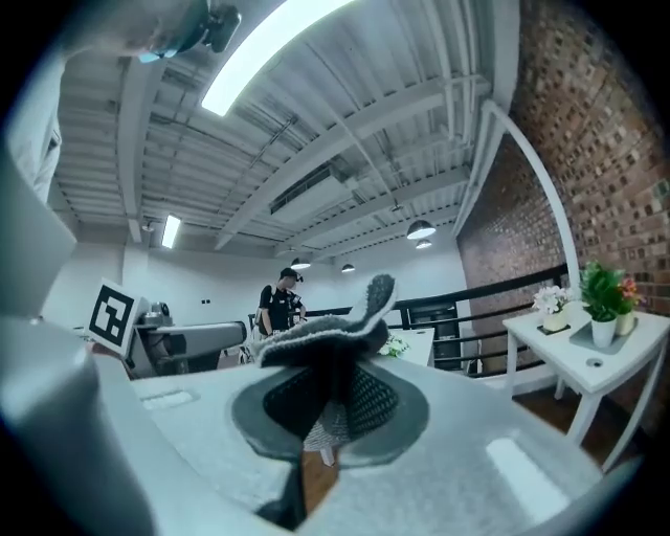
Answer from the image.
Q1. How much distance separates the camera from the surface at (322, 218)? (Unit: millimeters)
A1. Approx. 3820 millimeters.

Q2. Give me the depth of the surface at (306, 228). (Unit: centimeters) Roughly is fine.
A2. Approx. 423 centimeters.

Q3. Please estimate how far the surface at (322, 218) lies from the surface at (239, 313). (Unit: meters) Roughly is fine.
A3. Approx. 3.34 meters.

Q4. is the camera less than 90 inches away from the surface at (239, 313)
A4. No.

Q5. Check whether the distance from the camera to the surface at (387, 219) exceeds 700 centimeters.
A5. No.

